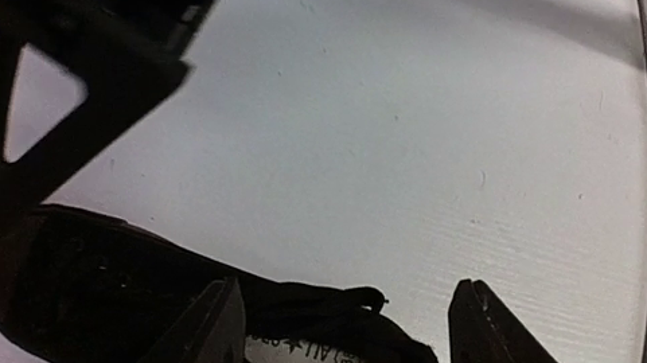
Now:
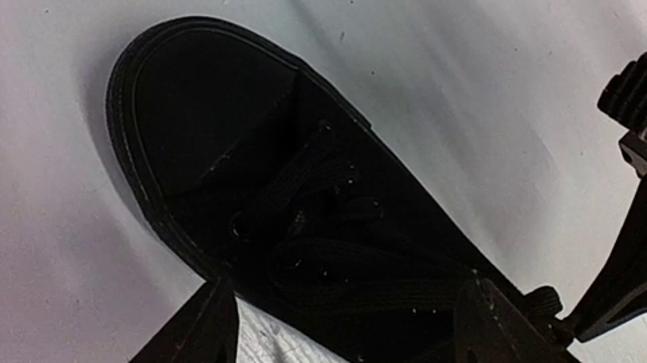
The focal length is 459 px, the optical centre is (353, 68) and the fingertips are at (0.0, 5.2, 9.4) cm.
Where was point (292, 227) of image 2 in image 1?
[61, 312]
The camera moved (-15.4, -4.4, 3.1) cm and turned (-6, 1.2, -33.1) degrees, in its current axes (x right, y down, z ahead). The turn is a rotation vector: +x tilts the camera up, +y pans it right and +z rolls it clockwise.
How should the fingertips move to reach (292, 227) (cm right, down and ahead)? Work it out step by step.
Match in image 1: (61, 312)
Lens distortion: too large to triangulate
Estimated depth ≈ 13.6 cm
Right of the camera ≈ -1.9 cm
Down from the camera ≈ 5.0 cm
From the fingertips = (right, down, depth) - fingertips = (-1.9, 5.0, 13.6) - (0.0, 5.2, 9.4) = (-1.9, -0.2, 4.2) cm
Between the fingers? no
